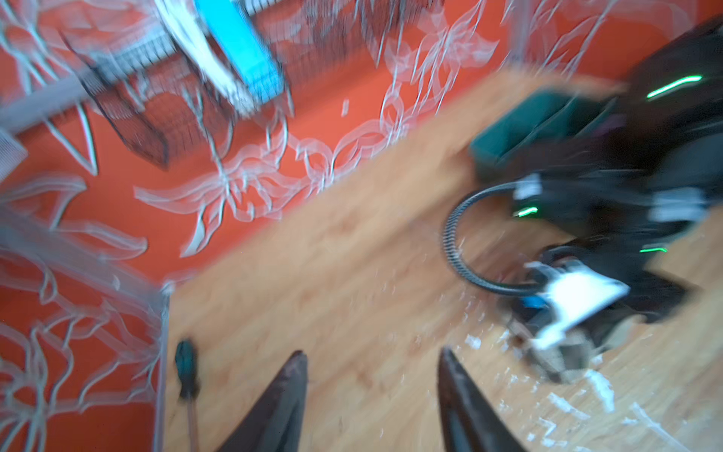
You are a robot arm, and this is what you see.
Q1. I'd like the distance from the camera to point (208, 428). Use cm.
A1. About 39.7 centimeters

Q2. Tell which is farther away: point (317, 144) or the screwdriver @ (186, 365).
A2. Point (317, 144)

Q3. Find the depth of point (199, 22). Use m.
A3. About 0.338 meters

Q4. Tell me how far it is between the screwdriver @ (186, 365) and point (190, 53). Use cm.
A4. About 47.3 centimeters

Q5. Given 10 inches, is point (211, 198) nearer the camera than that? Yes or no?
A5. No

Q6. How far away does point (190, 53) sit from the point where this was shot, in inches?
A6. About 13.4 inches

